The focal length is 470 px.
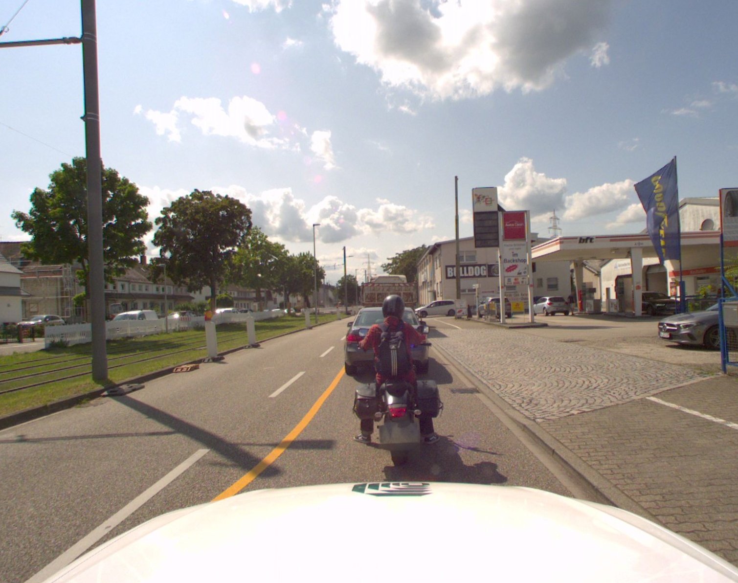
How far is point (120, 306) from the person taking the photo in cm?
5998

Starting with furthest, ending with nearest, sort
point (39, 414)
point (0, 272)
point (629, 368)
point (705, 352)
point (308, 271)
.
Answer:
1. point (308, 271)
2. point (0, 272)
3. point (705, 352)
4. point (629, 368)
5. point (39, 414)

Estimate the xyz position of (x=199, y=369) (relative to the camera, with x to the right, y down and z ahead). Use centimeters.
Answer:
(-448, 206, 1273)

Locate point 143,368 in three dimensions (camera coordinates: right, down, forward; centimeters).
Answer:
(-599, 202, 1280)

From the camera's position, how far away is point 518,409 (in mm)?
6510

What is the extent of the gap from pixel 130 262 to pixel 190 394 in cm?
2209

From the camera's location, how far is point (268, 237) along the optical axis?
63136mm

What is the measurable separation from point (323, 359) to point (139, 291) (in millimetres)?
59633

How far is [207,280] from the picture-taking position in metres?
43.3

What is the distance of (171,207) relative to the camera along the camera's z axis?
41.1m

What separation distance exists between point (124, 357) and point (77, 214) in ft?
38.7

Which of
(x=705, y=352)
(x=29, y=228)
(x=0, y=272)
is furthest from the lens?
(x=0, y=272)

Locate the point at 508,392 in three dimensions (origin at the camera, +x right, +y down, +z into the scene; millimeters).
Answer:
(2298, 1639, 7697)

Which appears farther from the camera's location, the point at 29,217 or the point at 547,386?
the point at 29,217

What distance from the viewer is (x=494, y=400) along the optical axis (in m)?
7.29

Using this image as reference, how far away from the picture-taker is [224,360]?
48.4 ft

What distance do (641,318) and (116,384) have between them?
1059 inches

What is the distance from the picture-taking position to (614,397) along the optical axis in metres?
6.71

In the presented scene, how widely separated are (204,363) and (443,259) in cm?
3788

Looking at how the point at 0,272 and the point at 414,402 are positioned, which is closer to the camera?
the point at 414,402

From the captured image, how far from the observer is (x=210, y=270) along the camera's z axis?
130 feet

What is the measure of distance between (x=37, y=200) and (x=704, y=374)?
28.3 metres
